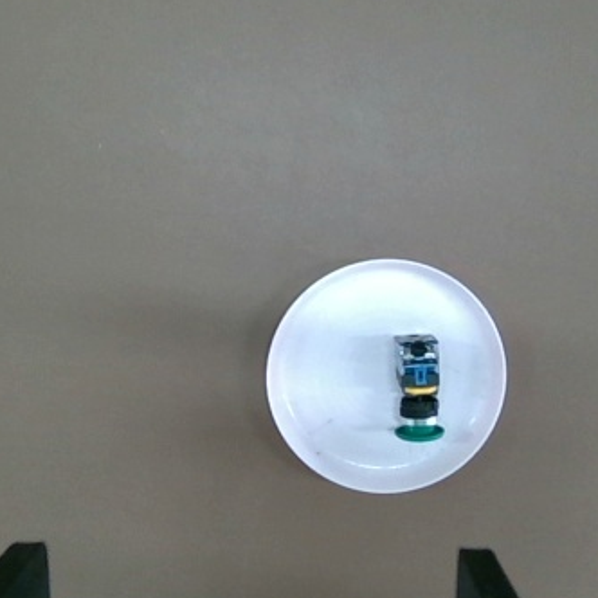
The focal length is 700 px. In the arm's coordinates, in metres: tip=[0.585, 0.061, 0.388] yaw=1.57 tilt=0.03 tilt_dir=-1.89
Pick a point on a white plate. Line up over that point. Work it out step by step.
White plate: at (330, 375)
Where the gripper would land: (300, 334)
Gap right in the image ≈ 0.024 m
Gap up in the image ≈ -0.033 m
Image right, in the arm's axes = (cos(yaw), sin(yaw)) = (cos(1.57), sin(1.57)) = (0.001, 1.000)
Image up, in the arm's axes = (-sin(yaw), cos(yaw)) = (-1.000, 0.001)
Move = gap right × image right + gap up × image up = 0.024 × (0.001, 1.000) + (-0.033) × (-1.000, 0.001) = (0.033, 0.024) m
Target = tip + move = (0.585, 0.061) + (0.033, 0.024) = (0.618, 0.085) m
Length of the move = √(0.033² + 0.024²) = 0.041 m
Lined up to begin with (within 0.02 m)? 0.041 ≥ 0.02, so no
